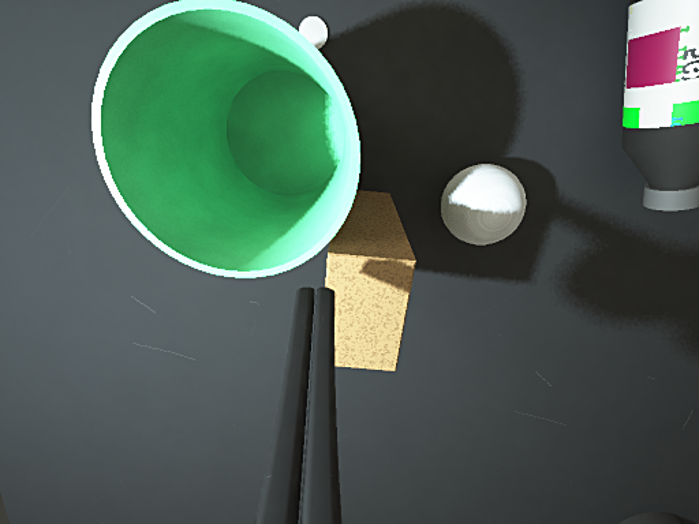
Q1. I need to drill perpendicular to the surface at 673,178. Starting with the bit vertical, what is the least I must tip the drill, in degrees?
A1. 49

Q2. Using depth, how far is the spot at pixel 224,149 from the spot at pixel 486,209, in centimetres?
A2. 17.9

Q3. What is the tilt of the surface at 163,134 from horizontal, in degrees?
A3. 87

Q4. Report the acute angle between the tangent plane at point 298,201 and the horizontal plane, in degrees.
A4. 85

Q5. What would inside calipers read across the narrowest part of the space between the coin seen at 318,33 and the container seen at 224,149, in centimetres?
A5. 1.2

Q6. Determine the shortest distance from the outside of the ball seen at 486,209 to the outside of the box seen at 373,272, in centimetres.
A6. 3.3

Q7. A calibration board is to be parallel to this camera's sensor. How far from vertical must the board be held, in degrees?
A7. 66

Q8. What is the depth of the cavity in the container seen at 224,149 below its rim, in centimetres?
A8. 11.8

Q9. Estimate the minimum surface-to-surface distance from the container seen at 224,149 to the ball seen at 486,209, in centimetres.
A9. 6.8

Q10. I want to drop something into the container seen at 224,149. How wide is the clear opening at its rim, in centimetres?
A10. 9.8

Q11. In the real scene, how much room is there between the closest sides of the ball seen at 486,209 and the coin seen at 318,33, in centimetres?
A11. 12.0

